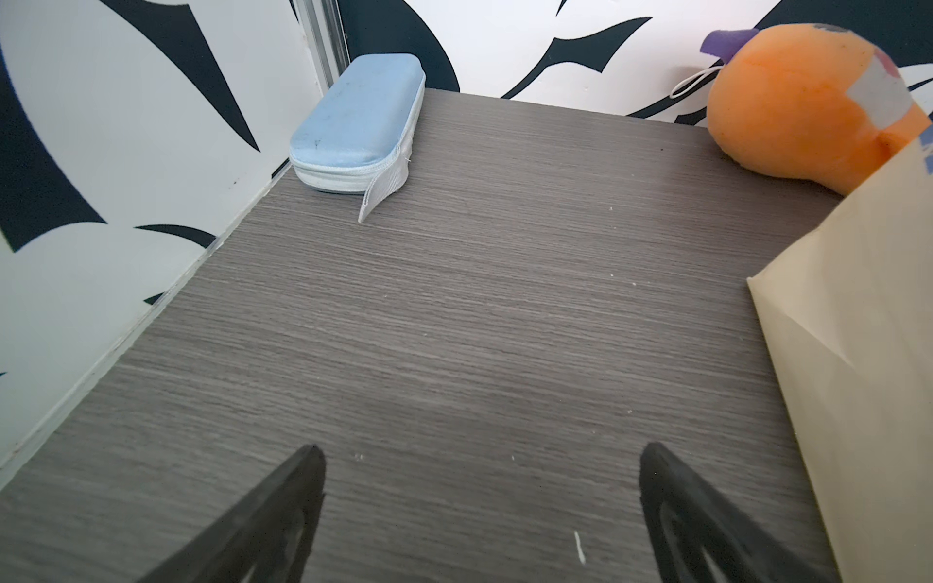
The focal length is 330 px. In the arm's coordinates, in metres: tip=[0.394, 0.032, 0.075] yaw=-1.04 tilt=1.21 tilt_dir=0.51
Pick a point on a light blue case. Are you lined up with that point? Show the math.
Light blue case: pixel (358, 120)
Spot straight below the gripper: (468, 505)
Offset right in the picture: about -0.090 m
Offset up in the picture: about 0.234 m
Picture right, in the arm's axes = (cos(yaw), sin(yaw)) = (cos(-1.04), sin(-1.04)) = (0.506, -0.862)
Picture up, in the arm's axes = (-sin(yaw), cos(yaw)) = (0.862, 0.506)
Move = offset right * picture right + offset up * picture up = -0.090 * (0.506, -0.862) + 0.234 * (0.862, 0.506) = (0.156, 0.196) m
New position = tip + move = (0.394, 0.032) + (0.156, 0.196) = (0.550, 0.228) m
Distance to move = sqrt(0.156^2 + 0.196^2) = 0.251 m
Lined up (within 0.02 m)? 0.251 >= 0.02, so no
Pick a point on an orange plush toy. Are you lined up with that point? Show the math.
Orange plush toy: pixel (798, 95)
Spot straight below the gripper: (468, 505)
Offset right in the picture: about 0.232 m
Offset up in the picture: about 0.221 m
Picture right, in the arm's axes = (cos(yaw), sin(yaw)) = (cos(-1.04), sin(-1.04)) = (0.506, -0.862)
Picture up, in the arm's axes = (-sin(yaw), cos(yaw)) = (0.862, 0.506)
Move = offset right * picture right + offset up * picture up = 0.232 * (0.506, -0.862) + 0.221 * (0.862, 0.506) = (0.308, -0.088) m
New position = tip + move = (0.394, 0.032) + (0.308, -0.088) = (0.702, -0.056) m
Distance to move = sqrt(0.308^2 + (-0.088)^2) = 0.320 m
Lined up (within 0.02 m)? 0.320 >= 0.02, so no
